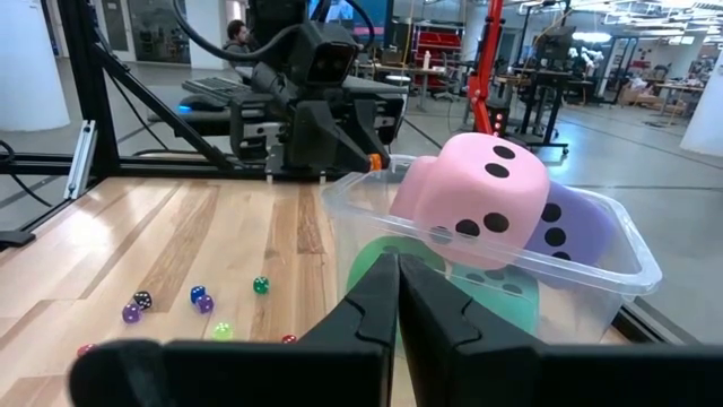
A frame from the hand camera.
The point at <510, 268> or the point at <211, 198>: which one is farther away from the camera?
=> the point at <211, 198>
Compute the depth of the point at <138, 209> in camera coordinates.
=> 23.0 in
What's the z-distance of the point at <676, 106> from the camera?
=> 202.9 in
Tell me: the point at <654, 94> or the point at <426, 328>, which is nearer the camera?
=> the point at <426, 328>
From where this photo was taken, how far away is the point at <17, 88>?
=> 127.1 in
Find the real distance, not the image one, between the point at <211, 198> and the point at <676, 106>.
=> 262.2 in
